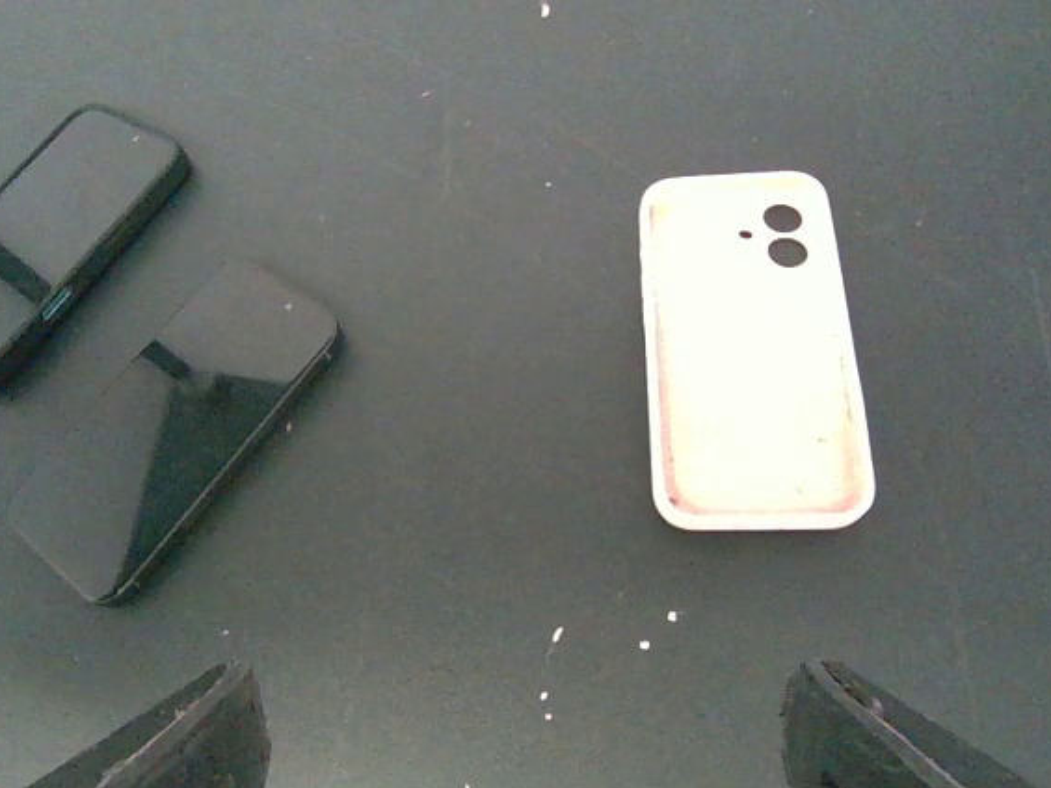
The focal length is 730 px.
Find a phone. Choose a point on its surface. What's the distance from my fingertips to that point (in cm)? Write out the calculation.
Where the fingertips would meet: at (525, 701), depth ~ 9.6 cm
Phone: at (207, 389), depth ~ 30.2 cm
Forward = object depth - fingertip depth = 30.2 - 9.6 = 20.6 cm
Right of the fingertips ~ -12.6 cm
Down from the fingertips ~ -5.8 cm
Total distance = sqrt(forward**2 + right**2 + down**2) = sqrt(20.6**2 + (-12.6)**2 + (-5.8)**2) = 24.8 cm
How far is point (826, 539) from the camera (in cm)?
25.6
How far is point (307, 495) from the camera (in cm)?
28.6
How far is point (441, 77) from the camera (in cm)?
35.9
